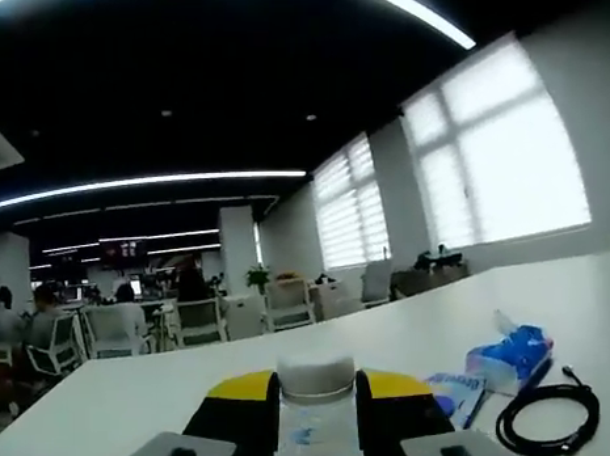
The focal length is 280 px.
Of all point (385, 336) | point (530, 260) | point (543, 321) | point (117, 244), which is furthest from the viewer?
point (117, 244)

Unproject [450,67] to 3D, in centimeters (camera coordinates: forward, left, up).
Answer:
(223.3, -146.4, 169.8)

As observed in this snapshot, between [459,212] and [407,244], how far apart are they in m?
0.860

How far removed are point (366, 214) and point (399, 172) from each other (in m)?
0.934

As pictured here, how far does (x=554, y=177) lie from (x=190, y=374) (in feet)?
8.087

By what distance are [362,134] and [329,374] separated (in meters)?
4.095

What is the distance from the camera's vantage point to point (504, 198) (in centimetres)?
192.7

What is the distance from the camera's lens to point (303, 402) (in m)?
0.095

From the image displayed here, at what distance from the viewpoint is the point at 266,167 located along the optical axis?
188.48 inches

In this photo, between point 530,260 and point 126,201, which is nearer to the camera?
point 530,260

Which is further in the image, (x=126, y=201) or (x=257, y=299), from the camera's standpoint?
(x=126, y=201)

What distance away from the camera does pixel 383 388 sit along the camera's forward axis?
8.5 cm

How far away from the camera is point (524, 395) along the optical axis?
21.0 cm

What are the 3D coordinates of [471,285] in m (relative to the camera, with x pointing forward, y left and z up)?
(1.159, -0.810, -0.272)

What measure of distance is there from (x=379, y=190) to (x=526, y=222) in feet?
6.712

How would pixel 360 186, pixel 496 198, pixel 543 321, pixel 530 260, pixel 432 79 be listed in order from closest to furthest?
pixel 543 321
pixel 530 260
pixel 496 198
pixel 432 79
pixel 360 186

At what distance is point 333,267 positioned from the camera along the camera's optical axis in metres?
4.877

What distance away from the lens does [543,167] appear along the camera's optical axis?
60.08 inches

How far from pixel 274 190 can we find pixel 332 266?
1.944 metres

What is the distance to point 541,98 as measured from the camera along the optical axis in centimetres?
141.4

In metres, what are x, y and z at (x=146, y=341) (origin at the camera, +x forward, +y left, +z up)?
(2.252, 1.590, -1.085)

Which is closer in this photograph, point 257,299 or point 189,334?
point 189,334

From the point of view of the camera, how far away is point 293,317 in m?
3.034
